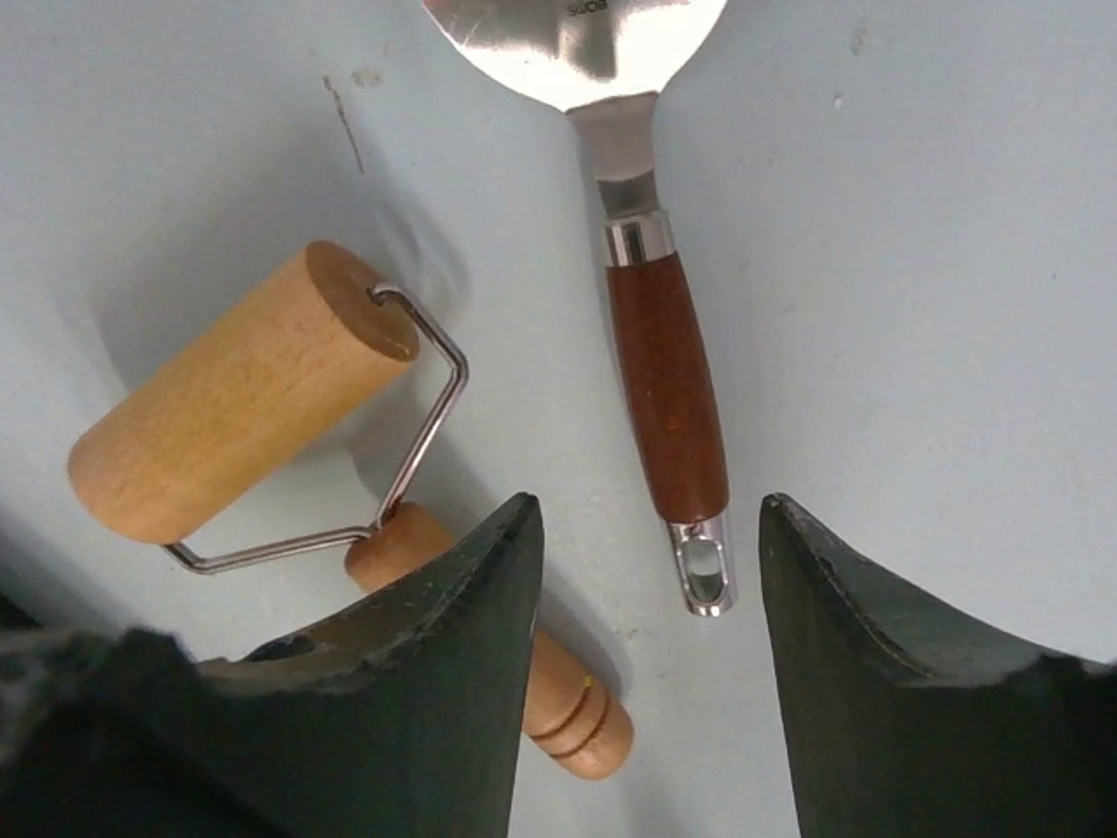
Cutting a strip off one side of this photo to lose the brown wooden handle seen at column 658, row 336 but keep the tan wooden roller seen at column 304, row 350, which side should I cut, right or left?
right
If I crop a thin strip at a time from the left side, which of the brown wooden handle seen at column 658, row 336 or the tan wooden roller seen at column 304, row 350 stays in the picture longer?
the brown wooden handle
